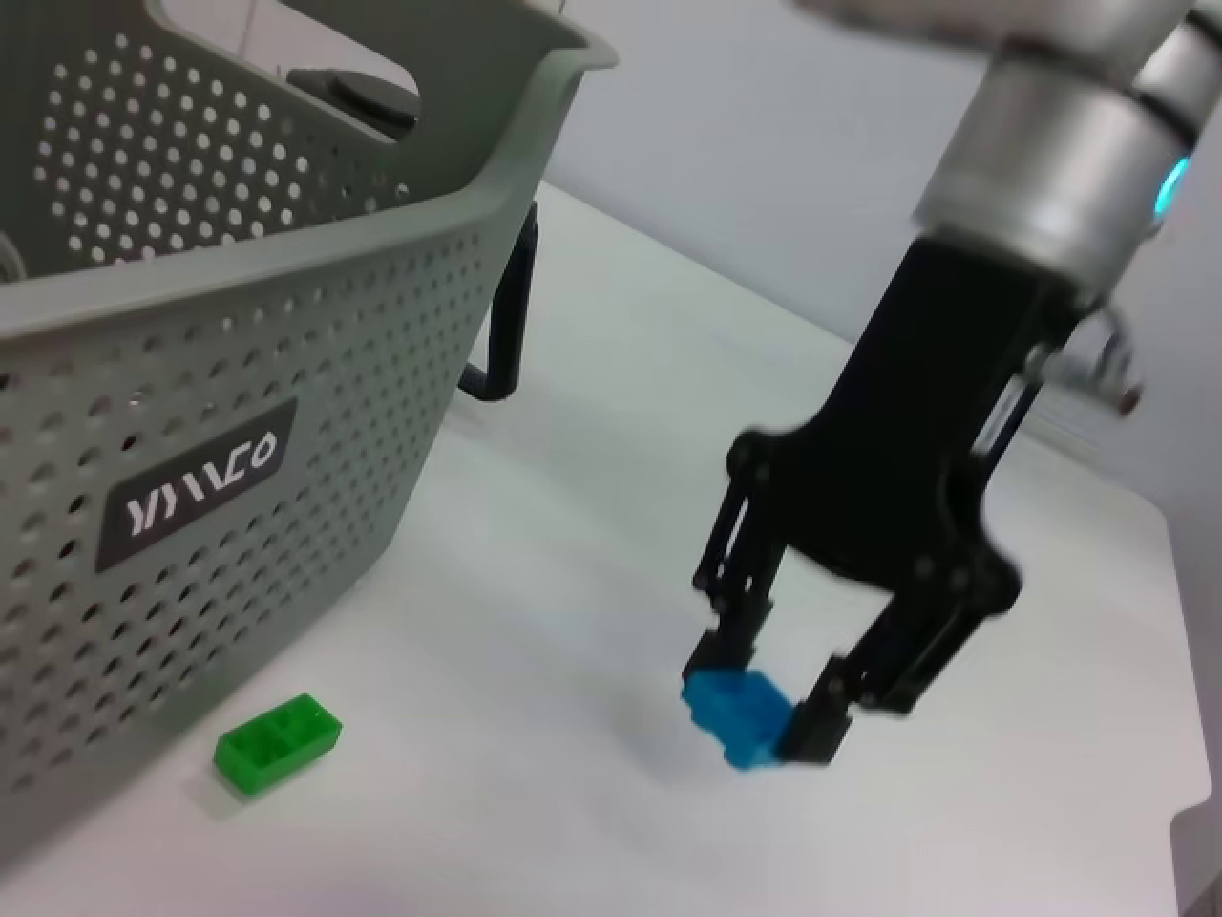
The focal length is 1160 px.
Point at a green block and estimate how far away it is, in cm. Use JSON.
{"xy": [294, 734], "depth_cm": 32.5}
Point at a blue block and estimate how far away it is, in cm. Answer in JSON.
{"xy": [739, 707], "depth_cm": 35.5}
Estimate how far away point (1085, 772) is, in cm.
49.7
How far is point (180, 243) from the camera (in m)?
0.446
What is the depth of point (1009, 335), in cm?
29.6
